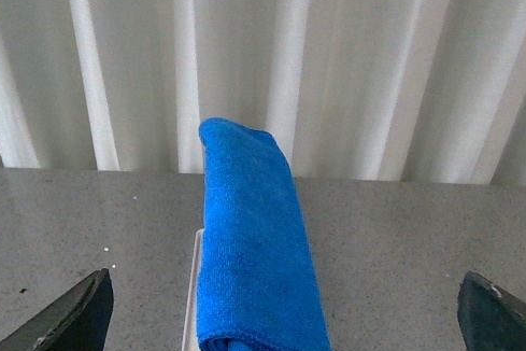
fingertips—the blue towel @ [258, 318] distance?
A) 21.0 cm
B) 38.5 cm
A)

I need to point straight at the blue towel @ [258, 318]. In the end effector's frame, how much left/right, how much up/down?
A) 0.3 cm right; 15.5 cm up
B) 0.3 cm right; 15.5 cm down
B)

